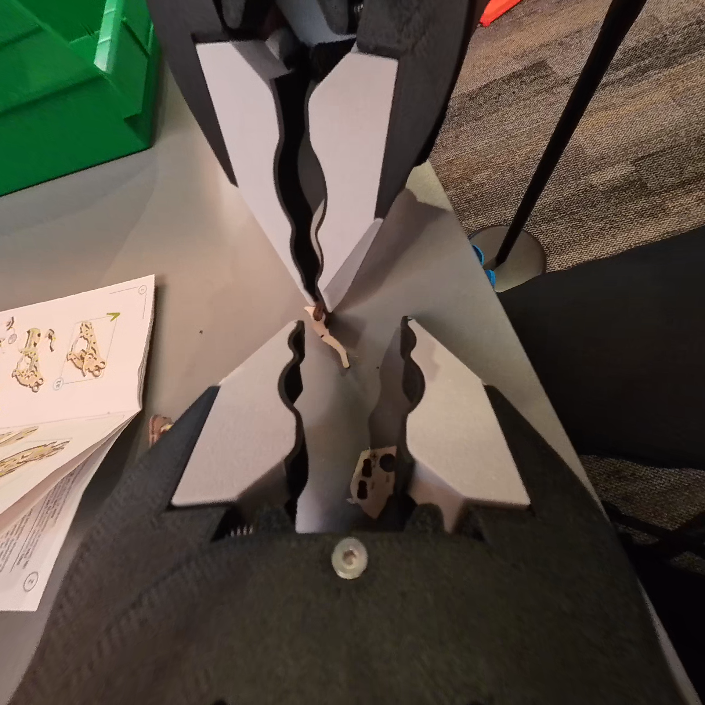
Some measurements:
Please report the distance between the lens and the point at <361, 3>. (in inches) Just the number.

2.9

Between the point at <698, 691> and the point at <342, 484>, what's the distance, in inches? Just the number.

8.6

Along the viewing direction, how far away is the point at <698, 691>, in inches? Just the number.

6.1

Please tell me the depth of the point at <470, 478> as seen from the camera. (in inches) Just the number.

2.6

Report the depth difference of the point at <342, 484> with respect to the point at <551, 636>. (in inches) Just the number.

4.0

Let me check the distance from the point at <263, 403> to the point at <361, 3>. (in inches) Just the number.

4.1

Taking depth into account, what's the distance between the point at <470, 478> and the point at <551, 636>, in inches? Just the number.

1.1

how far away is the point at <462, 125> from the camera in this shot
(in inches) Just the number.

39.9

